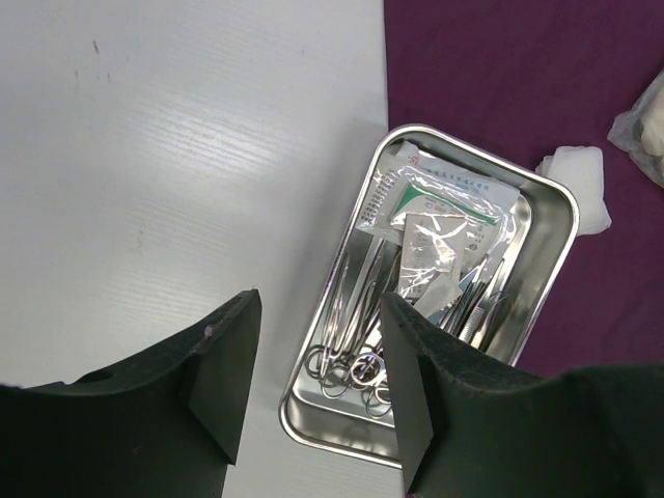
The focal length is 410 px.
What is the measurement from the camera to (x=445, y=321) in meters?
0.326

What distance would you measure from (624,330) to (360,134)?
293 mm

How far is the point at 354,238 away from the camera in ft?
1.025

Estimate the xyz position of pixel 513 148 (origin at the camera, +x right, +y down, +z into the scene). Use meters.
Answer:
(0.140, -0.083, 0.317)

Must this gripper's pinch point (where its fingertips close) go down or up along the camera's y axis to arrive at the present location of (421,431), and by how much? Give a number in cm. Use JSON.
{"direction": "down", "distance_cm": 1.8}

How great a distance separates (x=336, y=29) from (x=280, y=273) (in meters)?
0.181

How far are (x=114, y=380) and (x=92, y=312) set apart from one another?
0.268 m

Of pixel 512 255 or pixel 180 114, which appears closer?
pixel 180 114

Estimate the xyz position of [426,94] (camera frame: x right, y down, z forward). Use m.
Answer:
(0.068, -0.119, 0.301)

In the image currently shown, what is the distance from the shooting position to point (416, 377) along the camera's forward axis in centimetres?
8.2

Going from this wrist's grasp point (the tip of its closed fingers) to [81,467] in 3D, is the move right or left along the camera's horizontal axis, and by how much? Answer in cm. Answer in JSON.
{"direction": "left", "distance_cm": 2.6}

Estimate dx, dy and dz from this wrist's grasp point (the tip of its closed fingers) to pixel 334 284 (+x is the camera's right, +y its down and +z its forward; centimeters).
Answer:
(0.6, 0.7, 16.7)

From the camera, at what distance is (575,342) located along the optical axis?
35.6 centimetres

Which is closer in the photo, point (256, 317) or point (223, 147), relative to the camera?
point (256, 317)

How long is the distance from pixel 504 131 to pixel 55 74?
0.322 m

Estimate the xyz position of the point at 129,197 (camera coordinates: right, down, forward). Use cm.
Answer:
(-14.7, -4.1, 28.7)

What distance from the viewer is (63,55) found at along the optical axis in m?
0.265

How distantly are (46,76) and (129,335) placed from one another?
187 millimetres

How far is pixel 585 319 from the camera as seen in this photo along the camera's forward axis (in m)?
0.353

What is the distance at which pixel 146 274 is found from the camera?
29.9cm

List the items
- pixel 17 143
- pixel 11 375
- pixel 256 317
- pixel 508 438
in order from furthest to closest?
1. pixel 11 375
2. pixel 17 143
3. pixel 256 317
4. pixel 508 438

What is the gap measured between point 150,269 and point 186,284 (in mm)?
28

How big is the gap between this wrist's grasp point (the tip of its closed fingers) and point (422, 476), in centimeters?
7.7

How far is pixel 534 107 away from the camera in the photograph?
1.025ft

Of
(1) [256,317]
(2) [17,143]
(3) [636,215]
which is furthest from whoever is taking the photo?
(3) [636,215]

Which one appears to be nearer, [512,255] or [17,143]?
[17,143]

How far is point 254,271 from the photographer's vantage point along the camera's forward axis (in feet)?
1.013
